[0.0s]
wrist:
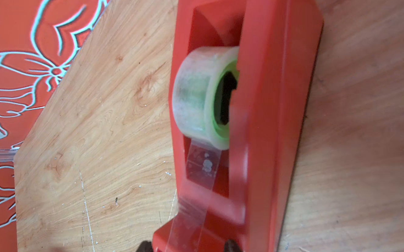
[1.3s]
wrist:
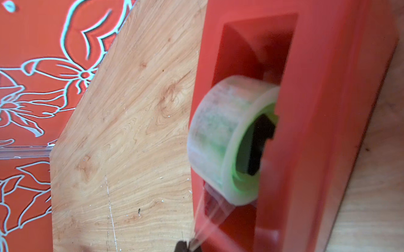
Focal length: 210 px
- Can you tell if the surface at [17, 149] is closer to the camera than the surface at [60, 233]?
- No.
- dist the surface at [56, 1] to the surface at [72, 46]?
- 9.1 cm.
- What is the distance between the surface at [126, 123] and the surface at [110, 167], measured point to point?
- 8.8 cm.
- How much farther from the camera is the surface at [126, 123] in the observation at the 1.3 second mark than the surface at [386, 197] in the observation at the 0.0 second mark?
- 18.8 cm.
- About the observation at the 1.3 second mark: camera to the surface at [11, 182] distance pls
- 68.3 cm.
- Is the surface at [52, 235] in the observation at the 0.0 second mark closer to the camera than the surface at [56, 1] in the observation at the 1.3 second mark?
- No.
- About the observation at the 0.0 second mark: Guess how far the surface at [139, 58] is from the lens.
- 24.8 cm.
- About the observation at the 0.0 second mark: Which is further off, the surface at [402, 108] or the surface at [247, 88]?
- The surface at [402, 108].
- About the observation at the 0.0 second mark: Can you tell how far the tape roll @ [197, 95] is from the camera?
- 8.8 cm.
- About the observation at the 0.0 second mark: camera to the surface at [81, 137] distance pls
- 34.3 cm.
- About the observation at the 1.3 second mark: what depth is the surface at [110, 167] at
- 33.3 cm.
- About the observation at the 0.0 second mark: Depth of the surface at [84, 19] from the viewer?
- 33.9 cm.
